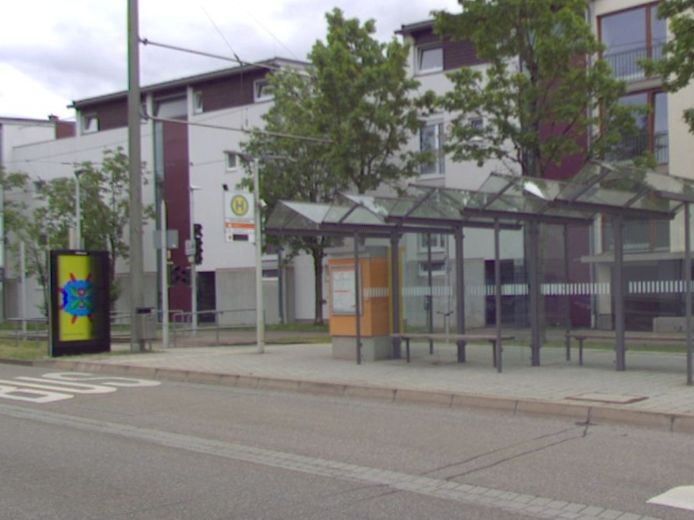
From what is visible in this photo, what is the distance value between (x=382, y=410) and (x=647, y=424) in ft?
11.5

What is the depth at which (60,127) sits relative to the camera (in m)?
49.4

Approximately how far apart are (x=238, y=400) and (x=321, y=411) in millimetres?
1808

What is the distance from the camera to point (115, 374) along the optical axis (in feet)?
55.2

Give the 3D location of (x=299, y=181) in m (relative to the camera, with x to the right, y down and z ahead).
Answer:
(-1.64, -2.70, 31.69)

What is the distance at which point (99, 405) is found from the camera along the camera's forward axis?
12.9m

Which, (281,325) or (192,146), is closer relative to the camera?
(281,325)

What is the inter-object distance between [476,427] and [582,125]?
16.3 m

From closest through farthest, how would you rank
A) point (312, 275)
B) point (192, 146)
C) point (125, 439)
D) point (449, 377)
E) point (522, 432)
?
point (522, 432), point (125, 439), point (449, 377), point (312, 275), point (192, 146)

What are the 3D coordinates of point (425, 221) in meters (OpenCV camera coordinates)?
(1.26, -0.58, 13.81)

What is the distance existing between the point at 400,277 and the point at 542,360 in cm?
336

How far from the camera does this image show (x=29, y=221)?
49.5m

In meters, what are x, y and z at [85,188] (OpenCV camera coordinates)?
(-11.17, -2.97, 39.50)

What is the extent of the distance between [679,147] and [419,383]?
1775 centimetres

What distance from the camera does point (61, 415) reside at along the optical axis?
1229 cm

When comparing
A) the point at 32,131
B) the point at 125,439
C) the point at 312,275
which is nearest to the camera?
the point at 125,439

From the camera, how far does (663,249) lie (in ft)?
87.9

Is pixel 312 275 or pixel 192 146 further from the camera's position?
pixel 192 146

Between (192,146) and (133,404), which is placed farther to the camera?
(192,146)

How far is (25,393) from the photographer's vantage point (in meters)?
15.0

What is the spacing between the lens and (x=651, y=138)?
89.1ft

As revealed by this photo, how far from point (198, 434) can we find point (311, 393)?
112 inches

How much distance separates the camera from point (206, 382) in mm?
14621
